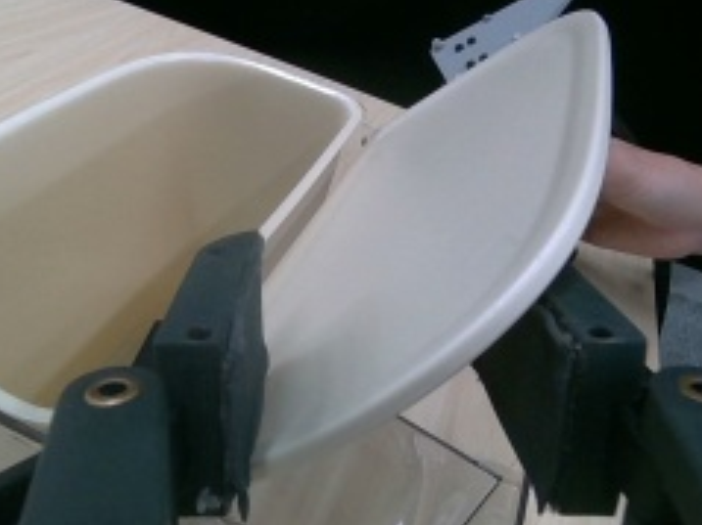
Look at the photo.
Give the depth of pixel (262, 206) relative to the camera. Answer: 24.3 cm
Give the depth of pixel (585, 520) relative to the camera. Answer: 28.9 cm
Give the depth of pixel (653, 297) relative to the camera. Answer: 43.1 cm
